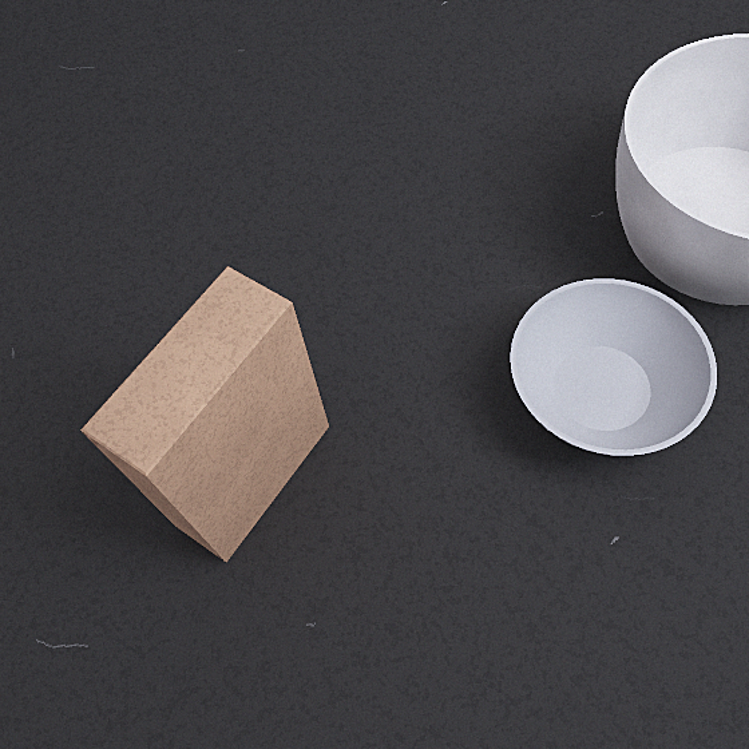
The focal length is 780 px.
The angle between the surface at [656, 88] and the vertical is 3 degrees.
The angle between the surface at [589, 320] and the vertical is 42 degrees.
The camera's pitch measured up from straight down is 28 degrees.
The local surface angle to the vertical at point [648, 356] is 46 degrees.
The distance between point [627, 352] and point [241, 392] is 20.8 centimetres.
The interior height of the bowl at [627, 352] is 2.6 centimetres.
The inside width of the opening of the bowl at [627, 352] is 8.9 centimetres.
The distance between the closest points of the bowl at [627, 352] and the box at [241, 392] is 9.1 centimetres.
